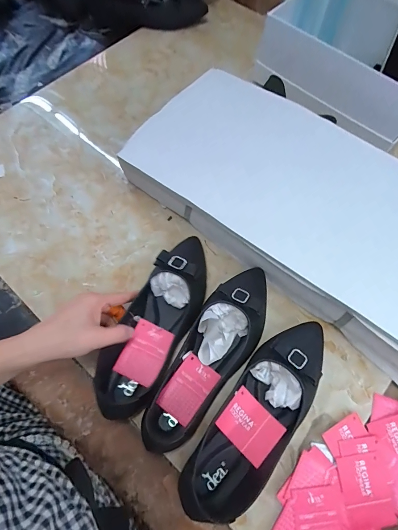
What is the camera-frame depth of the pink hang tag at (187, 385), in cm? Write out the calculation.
Opposite edges: (208, 366), (172, 418)
Real size across the line of sight ≈ 7.8 cm
Size in the image = √((208 − 172)² + (418 − 366)²) = 63 px
Focal length ≈ 310 px
Depth = focal length × real size / size in the image = 310 × 7.8 / 63 = 38.4 cm
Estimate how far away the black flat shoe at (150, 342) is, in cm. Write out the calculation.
Opposite edges: (200, 242), (102, 415)
Real size across the line of sight ≈ 26.5 cm
Size in the image = √((200 − 102)² + (415 − 242)²) = 199 px
Depth = focal length × real size / size in the image = 310 × 26.5 / 199 = 41.3 cm
